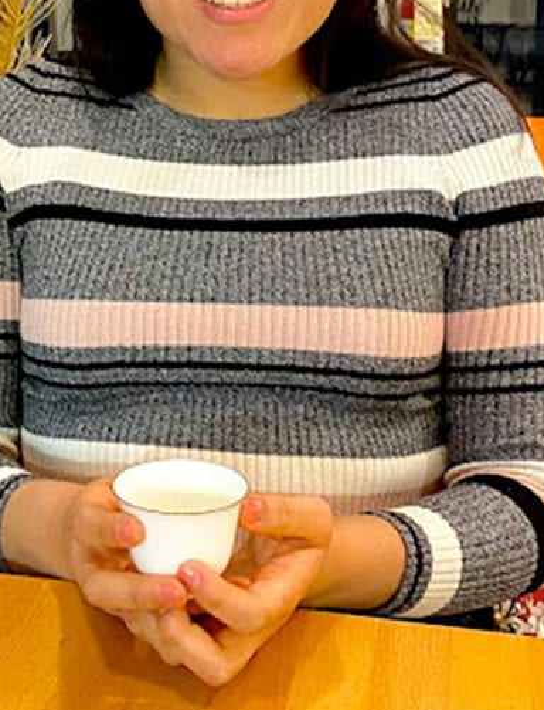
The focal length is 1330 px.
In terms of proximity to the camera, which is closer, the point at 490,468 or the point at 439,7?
the point at 490,468

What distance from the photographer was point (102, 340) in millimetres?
1182

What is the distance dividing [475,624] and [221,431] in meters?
0.29

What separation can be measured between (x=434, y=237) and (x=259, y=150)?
0.19 m

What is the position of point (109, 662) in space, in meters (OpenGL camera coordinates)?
(-0.11, -0.21, -0.89)

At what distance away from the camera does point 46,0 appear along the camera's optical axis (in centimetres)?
262

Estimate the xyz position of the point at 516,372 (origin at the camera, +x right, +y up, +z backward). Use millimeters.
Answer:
(214, -15, -1175)

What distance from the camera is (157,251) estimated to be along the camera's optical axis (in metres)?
1.20

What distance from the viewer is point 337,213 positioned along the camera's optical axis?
47.2 inches

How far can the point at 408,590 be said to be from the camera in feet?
3.45

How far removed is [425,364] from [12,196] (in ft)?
1.36

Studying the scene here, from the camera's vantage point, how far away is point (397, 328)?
117cm

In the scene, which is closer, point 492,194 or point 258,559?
point 258,559

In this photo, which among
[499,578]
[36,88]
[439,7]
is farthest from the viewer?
[439,7]

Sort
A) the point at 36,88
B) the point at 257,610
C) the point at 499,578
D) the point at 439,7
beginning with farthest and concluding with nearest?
the point at 439,7 → the point at 36,88 → the point at 499,578 → the point at 257,610

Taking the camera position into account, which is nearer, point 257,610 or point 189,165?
point 257,610

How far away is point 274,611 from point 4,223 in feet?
1.74

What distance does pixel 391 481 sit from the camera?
119 cm

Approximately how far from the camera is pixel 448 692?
2.84 ft

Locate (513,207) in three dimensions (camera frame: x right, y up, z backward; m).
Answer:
(0.22, 0.13, -1.20)

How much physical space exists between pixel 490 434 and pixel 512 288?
0.13 metres

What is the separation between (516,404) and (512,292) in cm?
10

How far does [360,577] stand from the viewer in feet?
3.35
